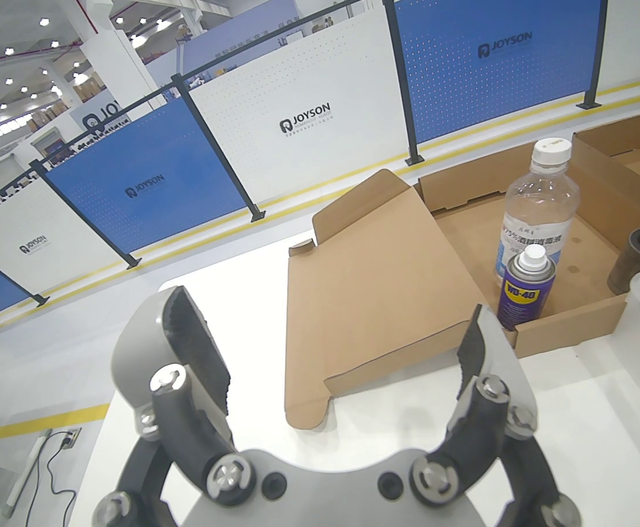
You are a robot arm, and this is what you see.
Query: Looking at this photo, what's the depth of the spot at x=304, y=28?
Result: 2.04 m
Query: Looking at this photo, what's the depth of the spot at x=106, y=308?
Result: 2.41 m
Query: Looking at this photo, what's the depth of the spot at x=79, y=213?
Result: 2.59 m
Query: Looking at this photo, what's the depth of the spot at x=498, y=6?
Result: 1.76 m
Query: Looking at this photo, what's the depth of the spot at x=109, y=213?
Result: 2.61 m
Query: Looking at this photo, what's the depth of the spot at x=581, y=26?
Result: 1.80 m
